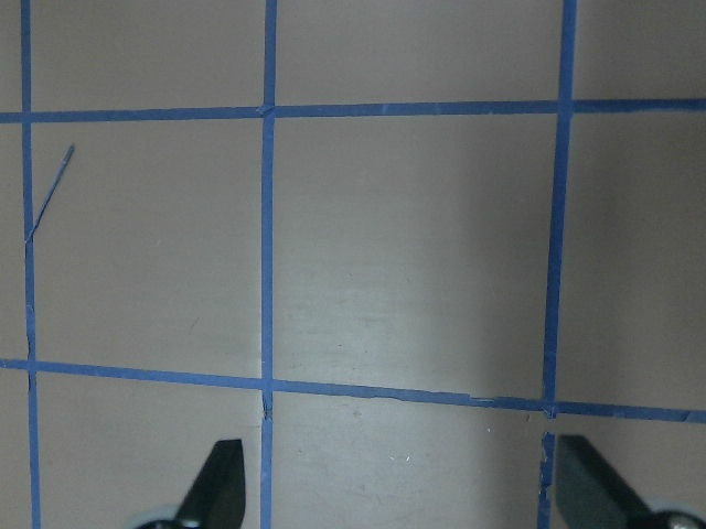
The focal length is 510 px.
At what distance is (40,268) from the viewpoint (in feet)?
1.59

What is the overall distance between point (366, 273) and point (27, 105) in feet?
1.17

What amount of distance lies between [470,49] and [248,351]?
314 mm

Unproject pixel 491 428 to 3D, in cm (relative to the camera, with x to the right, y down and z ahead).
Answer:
(11.0, 13.6, 42.0)

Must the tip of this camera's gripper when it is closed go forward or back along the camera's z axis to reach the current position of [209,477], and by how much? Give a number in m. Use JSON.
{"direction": "back", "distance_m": 0.038}

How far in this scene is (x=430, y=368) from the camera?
0.43m

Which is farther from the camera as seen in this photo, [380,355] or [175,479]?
[175,479]

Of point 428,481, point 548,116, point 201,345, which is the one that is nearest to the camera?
point 548,116

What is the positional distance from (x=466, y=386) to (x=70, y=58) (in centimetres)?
45.8

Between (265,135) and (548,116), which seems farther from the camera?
(265,135)

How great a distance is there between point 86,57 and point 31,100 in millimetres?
70

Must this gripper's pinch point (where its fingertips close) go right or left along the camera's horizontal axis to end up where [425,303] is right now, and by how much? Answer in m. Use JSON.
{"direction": "right", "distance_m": 0.044}

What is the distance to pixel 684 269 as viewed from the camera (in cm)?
38.7

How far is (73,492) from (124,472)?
6.2cm

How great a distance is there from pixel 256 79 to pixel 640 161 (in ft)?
1.04

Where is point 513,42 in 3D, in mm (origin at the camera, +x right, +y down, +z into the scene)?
(121, -173, 398)

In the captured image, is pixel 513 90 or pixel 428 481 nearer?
pixel 513 90

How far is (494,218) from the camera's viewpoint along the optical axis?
40.9 centimetres

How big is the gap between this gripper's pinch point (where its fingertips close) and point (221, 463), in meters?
0.06

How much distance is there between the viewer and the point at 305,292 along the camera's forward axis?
441 mm

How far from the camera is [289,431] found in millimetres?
452

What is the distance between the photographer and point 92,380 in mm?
484

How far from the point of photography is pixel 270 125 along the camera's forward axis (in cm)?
43.6

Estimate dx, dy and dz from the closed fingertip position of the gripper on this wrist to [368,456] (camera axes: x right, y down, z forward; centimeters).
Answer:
(-0.2, 10.8, 28.0)

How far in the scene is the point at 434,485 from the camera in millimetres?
431

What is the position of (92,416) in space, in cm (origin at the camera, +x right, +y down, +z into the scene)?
(-25.4, 14.6, 48.7)

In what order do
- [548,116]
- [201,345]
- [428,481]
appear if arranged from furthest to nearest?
[201,345]
[428,481]
[548,116]
